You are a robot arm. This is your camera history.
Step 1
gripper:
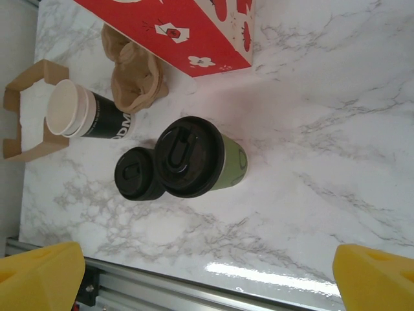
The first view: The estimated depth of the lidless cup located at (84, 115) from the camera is 0.387 m.
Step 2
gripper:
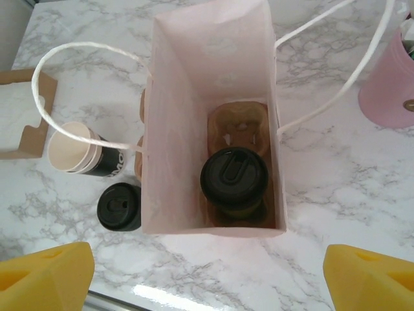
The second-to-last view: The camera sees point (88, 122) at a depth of 0.399 m.
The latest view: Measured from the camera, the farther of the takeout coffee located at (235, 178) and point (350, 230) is point (350, 230).
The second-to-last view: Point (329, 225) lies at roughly 0.295 m from the camera.
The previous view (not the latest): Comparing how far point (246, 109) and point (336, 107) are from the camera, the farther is point (246, 109).
